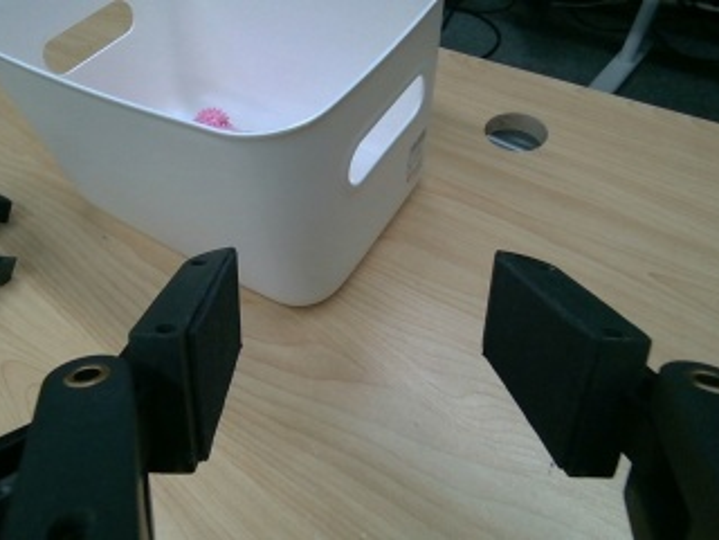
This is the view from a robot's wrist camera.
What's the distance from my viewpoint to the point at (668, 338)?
11.7 inches.
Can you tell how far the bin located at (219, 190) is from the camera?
9.2 inches.
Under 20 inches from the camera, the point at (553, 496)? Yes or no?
Yes.
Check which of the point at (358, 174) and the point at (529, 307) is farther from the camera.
The point at (358, 174).
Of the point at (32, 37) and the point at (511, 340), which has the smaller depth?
The point at (511, 340).
